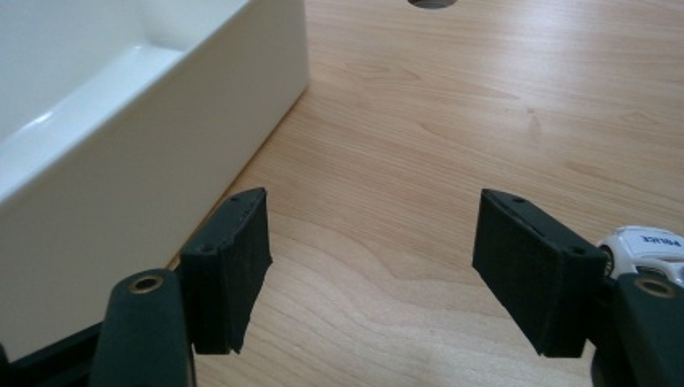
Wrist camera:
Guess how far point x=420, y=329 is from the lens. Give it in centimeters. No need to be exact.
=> 16 centimeters.
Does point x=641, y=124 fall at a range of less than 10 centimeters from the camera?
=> No.
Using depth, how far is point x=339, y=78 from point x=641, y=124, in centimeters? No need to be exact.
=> 21 centimeters.
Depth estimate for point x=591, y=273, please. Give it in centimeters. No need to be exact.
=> 7 centimeters.
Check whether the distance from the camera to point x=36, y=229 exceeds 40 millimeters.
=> Yes.
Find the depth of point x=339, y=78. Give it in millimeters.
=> 274 millimeters.
